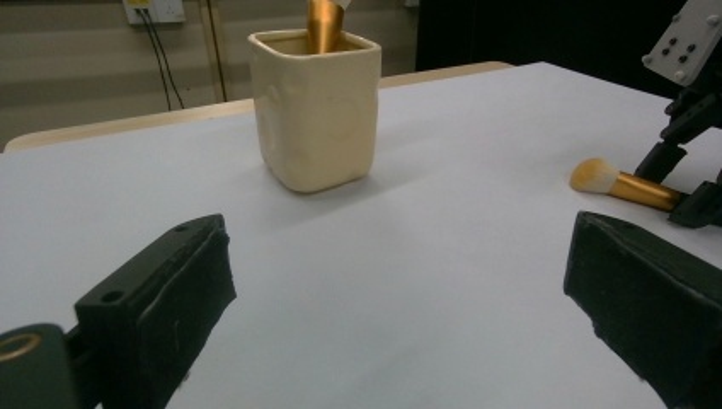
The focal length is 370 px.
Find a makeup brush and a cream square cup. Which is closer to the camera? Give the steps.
Makeup brush: at (598, 178), depth ≈ 30.9 cm
Cream square cup: at (314, 89), depth ≈ 24.5 cm
Comparison: 24.5 < 30.9
Answer: cream square cup
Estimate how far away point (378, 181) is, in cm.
32.1
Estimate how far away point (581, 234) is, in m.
0.085
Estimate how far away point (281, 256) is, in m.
0.242
